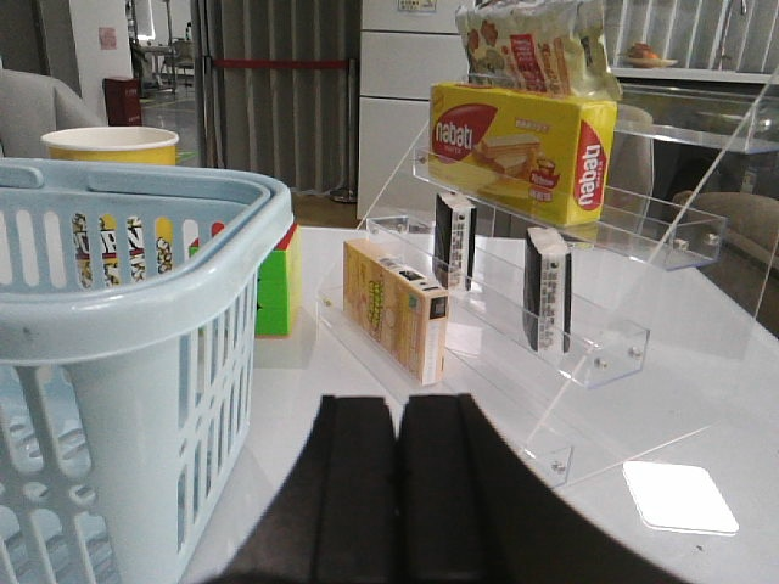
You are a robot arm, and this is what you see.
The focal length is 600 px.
Operator: If the arm must stay on the far side of the green-yellow package from the tissue, which side of the green-yellow package should it be on, left or right? Return JSON.
Robot: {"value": "left"}
Operator: From the camera's view, is it untrue that the green-yellow package is not to the right of the tissue? Return JSON.
Robot: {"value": "no"}
